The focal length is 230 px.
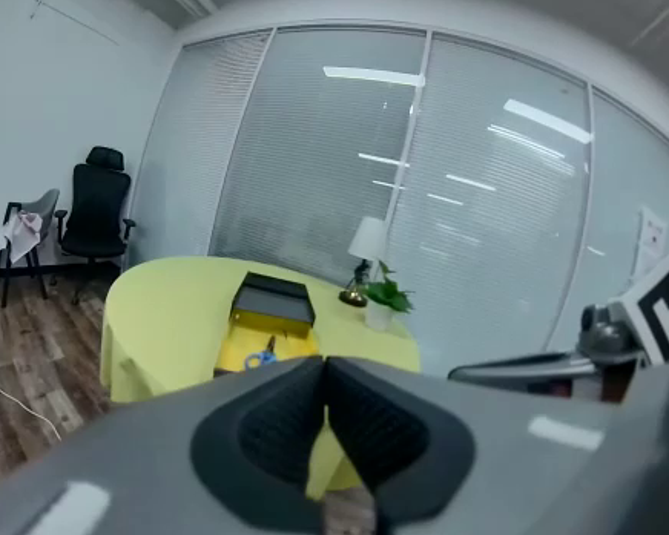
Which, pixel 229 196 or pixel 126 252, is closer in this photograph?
pixel 229 196

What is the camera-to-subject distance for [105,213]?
1.429 meters

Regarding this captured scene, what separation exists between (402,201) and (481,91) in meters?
0.811

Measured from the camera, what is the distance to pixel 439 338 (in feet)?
3.940

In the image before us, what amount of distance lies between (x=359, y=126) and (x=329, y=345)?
3.785 feet

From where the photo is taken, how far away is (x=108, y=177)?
137.8cm

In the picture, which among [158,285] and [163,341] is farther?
[158,285]

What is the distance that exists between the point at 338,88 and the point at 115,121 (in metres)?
1.971

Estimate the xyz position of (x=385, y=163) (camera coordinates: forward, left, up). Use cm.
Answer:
(115.5, -28.3, 55.5)

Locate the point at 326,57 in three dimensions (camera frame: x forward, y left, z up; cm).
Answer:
(113.4, 3.2, 134.1)

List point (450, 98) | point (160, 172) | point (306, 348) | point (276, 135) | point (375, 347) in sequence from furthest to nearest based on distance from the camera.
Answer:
point (160, 172)
point (276, 135)
point (450, 98)
point (375, 347)
point (306, 348)

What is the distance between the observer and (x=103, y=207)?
1408mm

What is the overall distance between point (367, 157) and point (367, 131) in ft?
0.512

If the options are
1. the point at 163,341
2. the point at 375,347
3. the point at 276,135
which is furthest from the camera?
the point at 276,135

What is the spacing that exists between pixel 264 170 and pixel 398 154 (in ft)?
2.634

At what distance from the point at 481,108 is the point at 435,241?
0.800 metres

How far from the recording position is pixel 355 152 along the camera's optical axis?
1.184m

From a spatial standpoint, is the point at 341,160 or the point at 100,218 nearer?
the point at 341,160

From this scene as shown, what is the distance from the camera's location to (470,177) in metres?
1.064

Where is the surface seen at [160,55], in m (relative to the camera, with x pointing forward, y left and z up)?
(1.301, 1.639, 1.982)

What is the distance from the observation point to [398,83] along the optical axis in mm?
1071

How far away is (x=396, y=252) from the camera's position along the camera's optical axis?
1203 mm

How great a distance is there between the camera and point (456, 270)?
1141 mm
